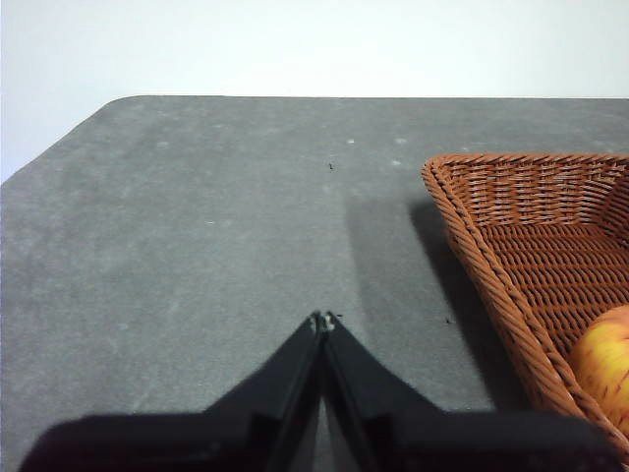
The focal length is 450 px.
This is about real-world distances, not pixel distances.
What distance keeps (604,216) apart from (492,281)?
21.5cm

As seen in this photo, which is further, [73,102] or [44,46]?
[73,102]

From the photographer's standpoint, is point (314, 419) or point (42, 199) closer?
point (314, 419)

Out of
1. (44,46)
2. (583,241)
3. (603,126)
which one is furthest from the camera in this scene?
(44,46)

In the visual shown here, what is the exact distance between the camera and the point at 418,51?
707 millimetres

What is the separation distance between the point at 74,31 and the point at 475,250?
69.4cm

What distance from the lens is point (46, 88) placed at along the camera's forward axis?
713 millimetres

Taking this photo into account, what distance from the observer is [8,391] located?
247 mm

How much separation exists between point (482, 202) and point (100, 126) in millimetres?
503

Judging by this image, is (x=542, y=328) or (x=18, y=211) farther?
(x=18, y=211)

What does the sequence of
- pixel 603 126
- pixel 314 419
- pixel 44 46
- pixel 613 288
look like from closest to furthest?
pixel 314 419 < pixel 613 288 < pixel 603 126 < pixel 44 46

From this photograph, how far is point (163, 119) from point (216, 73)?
0.440ft

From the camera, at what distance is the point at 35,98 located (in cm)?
72.0

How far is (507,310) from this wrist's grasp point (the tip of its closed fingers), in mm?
125

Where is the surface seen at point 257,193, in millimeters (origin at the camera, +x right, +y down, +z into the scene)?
(-66, -44, 450)

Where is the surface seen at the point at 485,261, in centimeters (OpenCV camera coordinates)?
(9.1, 1.4, 24.9)

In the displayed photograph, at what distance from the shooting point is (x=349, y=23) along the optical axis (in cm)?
68.2

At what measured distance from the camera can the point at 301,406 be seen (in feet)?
0.303

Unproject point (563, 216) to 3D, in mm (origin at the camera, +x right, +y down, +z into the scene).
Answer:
(209, -17, 389)

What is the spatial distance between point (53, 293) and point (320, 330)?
275mm

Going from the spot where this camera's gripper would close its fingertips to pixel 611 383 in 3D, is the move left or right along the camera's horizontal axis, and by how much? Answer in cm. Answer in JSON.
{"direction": "right", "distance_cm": 11.9}

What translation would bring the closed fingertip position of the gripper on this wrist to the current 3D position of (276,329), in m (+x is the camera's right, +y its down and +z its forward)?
(-0.029, 0.034, 0.157)

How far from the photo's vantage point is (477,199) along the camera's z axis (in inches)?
15.04

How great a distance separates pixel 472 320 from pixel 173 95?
2.029 ft

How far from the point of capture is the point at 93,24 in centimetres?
66.8

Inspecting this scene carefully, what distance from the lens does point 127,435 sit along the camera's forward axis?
5.4 cm

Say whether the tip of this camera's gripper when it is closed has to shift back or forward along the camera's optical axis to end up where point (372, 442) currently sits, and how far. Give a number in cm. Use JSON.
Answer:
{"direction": "back", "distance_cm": 6.5}
